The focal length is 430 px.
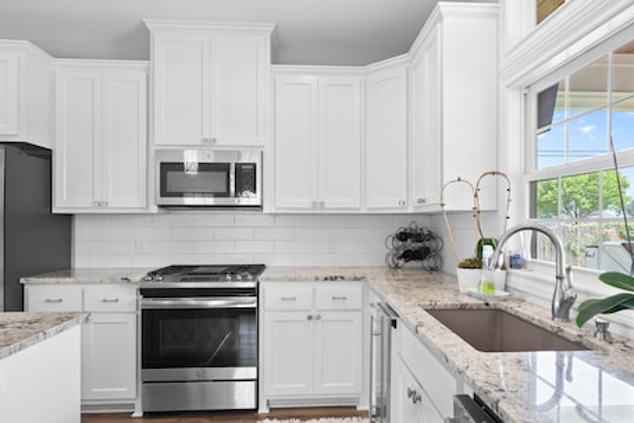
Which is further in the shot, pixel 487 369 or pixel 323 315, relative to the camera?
pixel 323 315

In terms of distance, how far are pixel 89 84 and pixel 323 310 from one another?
239cm

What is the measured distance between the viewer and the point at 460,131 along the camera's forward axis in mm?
2410

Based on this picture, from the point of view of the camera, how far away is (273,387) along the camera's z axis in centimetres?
293

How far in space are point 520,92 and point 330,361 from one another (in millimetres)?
2075

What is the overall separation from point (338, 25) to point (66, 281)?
2.63 m

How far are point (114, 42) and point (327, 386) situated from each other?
3129 mm

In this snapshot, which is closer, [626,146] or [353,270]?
[626,146]

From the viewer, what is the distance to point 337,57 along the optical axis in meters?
3.67

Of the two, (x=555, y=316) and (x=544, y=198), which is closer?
(x=555, y=316)

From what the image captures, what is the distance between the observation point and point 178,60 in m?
3.12

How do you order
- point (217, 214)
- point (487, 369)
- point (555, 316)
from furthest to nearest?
point (217, 214) → point (555, 316) → point (487, 369)

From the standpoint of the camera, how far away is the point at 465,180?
2.40 m

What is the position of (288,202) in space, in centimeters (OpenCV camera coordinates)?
(-21, -7, 327)

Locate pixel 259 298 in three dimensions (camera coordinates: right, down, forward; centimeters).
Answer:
(-39, 59, 293)

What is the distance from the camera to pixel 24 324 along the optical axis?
147 centimetres

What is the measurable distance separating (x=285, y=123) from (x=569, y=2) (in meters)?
2.01

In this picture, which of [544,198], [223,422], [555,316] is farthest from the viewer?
[223,422]

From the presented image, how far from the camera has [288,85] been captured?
3.24m

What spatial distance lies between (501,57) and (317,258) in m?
2.03

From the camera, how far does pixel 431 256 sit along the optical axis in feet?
10.9

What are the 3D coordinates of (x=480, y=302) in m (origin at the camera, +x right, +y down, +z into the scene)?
(0.75, 0.42, 1.93)

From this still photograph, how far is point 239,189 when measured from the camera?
316 cm
